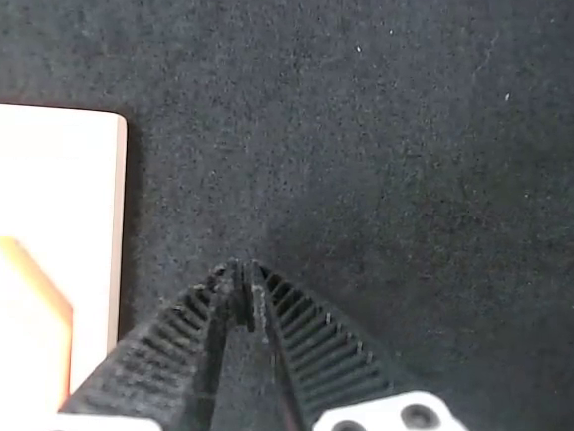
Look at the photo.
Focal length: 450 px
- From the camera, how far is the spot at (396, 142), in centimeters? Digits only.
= 14.1
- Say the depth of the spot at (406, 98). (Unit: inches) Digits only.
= 5.5
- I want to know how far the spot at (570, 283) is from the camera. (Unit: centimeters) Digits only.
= 14.5
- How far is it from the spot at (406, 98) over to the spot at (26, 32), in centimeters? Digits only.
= 11.7
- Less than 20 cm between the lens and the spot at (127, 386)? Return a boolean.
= true
